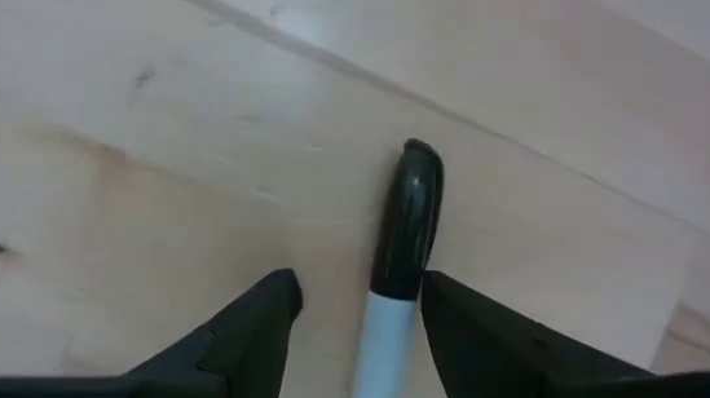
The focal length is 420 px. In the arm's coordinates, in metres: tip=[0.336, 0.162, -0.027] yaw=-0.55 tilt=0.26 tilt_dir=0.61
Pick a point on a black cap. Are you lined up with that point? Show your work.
Black cap: at (396, 269)
Where the gripper would land: (353, 284)
Offset right in the picture ≈ 0.007 m
Offset up in the picture ≈ 0.008 m
Picture right, in the arm's axes = (cos(yaw), sin(yaw)) = (cos(-0.55), sin(-0.55)) = (0.853, -0.523)
Picture up, in the arm's axes = (-sin(yaw), cos(yaw)) = (0.523, 0.853)
Move = offset right * picture right + offset up * picture up = 0.007 * (0.853, -0.523) + 0.008 * (0.523, 0.853) = (0.010, 0.003) m
New position = tip + move = (0.336, 0.162) + (0.010, 0.003) = (0.346, 0.165) m
Length of the move = sqrt(0.010^2 + 0.003^2) = 0.010 m
Lined up (within 0.02 m)? 0.010 < 0.02, so yes
